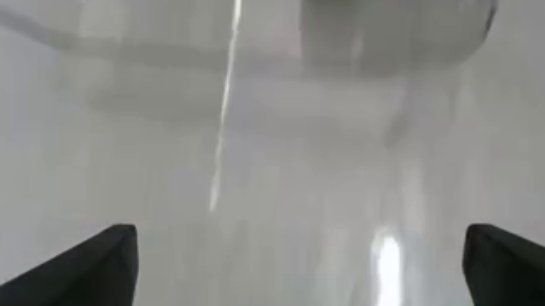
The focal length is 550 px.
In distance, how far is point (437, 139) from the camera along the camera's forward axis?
0.325 m

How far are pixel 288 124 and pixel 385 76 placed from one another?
67 mm

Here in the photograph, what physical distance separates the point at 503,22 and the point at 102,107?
0.257 m

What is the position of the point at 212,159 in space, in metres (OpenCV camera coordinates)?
(-0.036, 0.004, 0.326)

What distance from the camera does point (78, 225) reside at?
1.040 ft

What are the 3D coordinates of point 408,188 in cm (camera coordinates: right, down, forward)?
(7.8, 2.0, 31.6)

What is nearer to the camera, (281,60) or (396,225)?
(396,225)

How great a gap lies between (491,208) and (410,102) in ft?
0.252

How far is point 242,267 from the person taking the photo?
306 mm

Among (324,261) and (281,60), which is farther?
(281,60)

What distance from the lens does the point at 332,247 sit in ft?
1.010

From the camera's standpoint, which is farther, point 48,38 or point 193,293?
point 48,38

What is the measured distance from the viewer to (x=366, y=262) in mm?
304

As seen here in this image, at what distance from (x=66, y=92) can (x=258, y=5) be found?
135 millimetres

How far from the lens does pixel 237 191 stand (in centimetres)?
32.0

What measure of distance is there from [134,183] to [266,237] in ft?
0.279

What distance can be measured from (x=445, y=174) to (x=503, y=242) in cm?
22.9

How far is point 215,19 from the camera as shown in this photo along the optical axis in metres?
0.356

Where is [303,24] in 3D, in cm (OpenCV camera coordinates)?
(2.0, -8.2, 35.2)

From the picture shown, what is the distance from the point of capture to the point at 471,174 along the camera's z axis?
0.317m

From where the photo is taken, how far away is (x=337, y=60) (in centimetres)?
34.4
